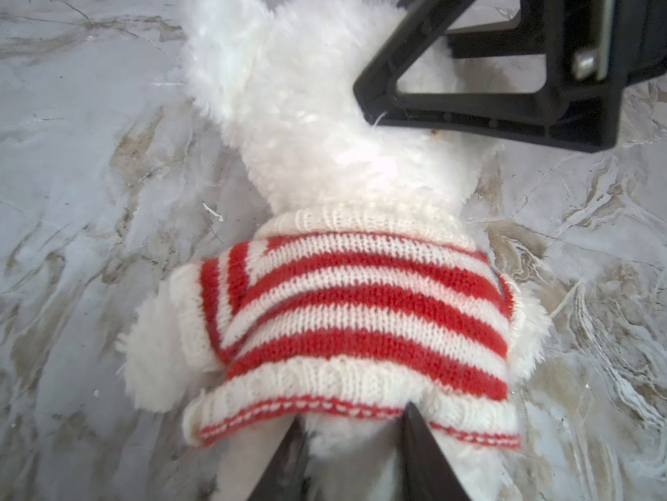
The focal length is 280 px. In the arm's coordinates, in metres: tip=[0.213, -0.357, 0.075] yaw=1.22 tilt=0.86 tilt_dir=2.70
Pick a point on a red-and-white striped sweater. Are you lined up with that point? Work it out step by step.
Red-and-white striped sweater: pixel (349, 324)
Spot straight below the gripper: (354, 427)
Error right in the image ~ -0.004 m
Error up in the image ~ 0.027 m
Image right, in the arm's axes = (cos(yaw), sin(yaw)) = (cos(1.22), sin(1.22)) = (0.344, 0.939)
Image up, in the arm's axes = (-sin(yaw), cos(yaw)) = (-0.939, 0.344)
Move = error right * image right + error up * image up = -0.004 * (0.344, 0.939) + 0.027 * (-0.939, 0.344) = (-0.027, 0.006) m
Target = tip + move = (0.213, -0.357) + (-0.027, 0.006) = (0.186, -0.351) m
Length of the move = sqrt((-0.027)**2 + 0.006**2) = 0.028 m
Lined up (within 0.02 m)? 0.028 >= 0.02, so no
